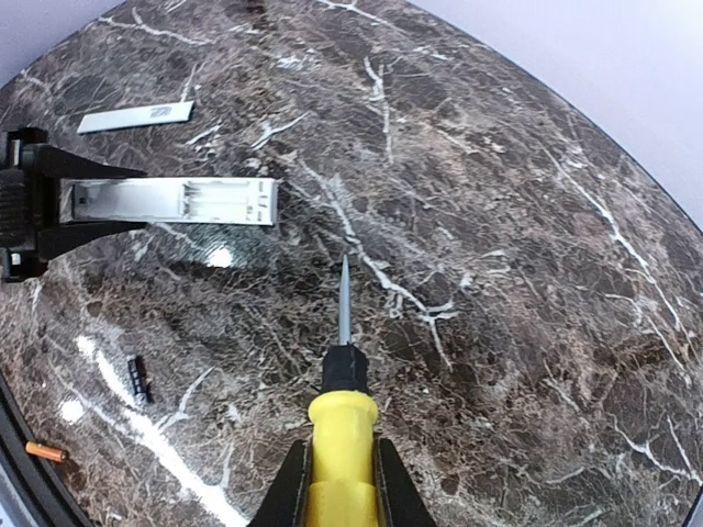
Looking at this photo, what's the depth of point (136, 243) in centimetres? 30.9 centimeters
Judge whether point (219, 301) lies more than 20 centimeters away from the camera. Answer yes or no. Yes
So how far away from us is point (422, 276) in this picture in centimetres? 31.1 centimeters
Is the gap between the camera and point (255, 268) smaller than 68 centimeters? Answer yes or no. Yes
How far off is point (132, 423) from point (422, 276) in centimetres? 26.9 centimeters
